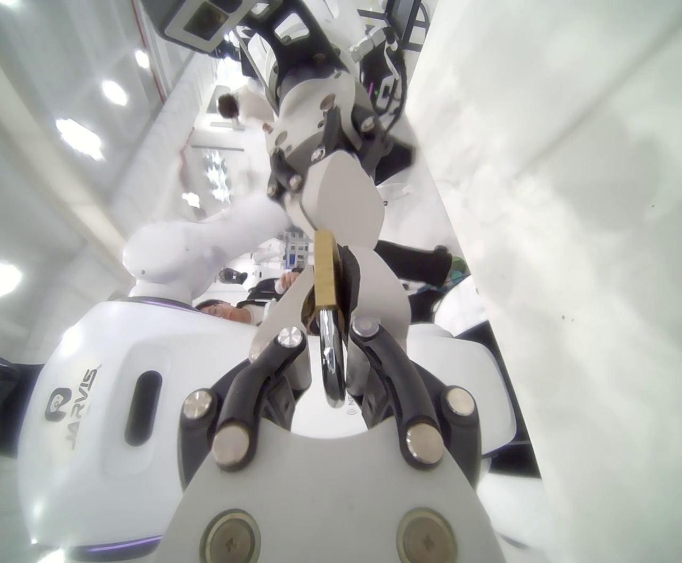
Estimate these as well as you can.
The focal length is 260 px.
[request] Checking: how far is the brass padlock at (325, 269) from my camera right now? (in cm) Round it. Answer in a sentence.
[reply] From the viewpoint of this photo, the brass padlock at (325, 269) is 10 centimeters away.
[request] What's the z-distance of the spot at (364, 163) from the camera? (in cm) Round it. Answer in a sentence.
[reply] From where the picture was taken, the spot at (364, 163) is about 14 centimeters away.
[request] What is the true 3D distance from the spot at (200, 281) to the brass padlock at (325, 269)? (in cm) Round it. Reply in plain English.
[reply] Straight-line distance, the spot at (200, 281) to the brass padlock at (325, 269): 42 centimeters.
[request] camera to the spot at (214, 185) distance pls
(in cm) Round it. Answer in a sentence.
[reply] The estimated depth of the spot at (214, 185) from the camera is 455 centimeters.
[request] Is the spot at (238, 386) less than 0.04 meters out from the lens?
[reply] no
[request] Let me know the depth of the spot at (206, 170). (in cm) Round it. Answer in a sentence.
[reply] From the viewpoint of this photo, the spot at (206, 170) is 446 centimeters away.
